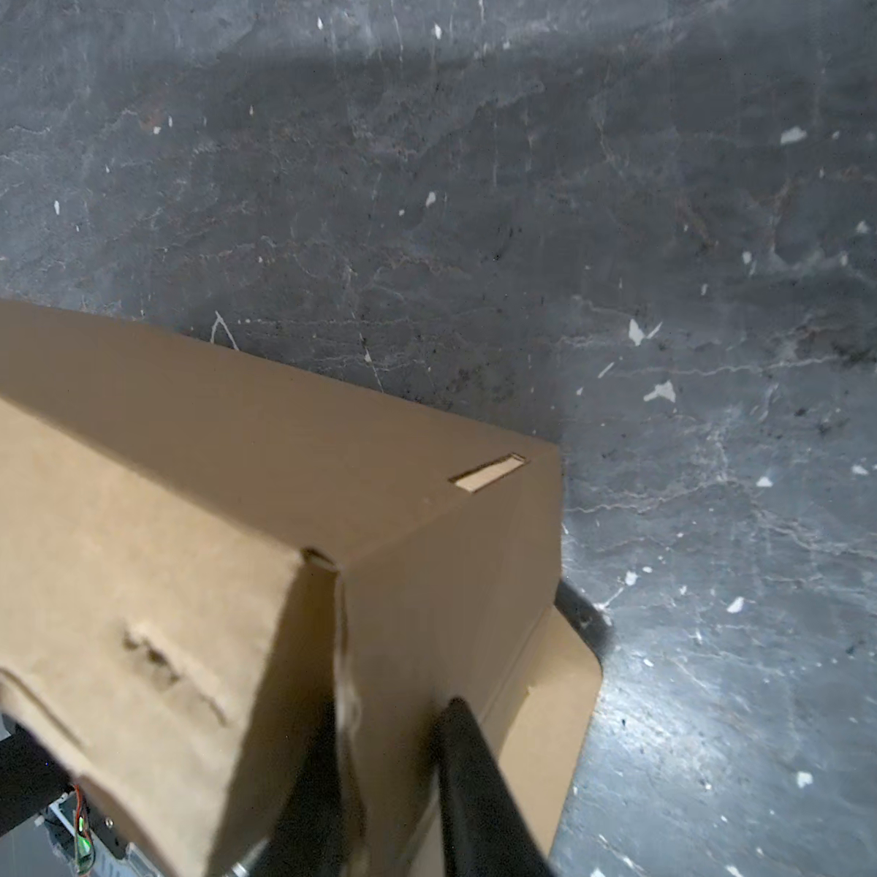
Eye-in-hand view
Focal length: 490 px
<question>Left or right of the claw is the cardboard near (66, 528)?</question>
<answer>Left</answer>
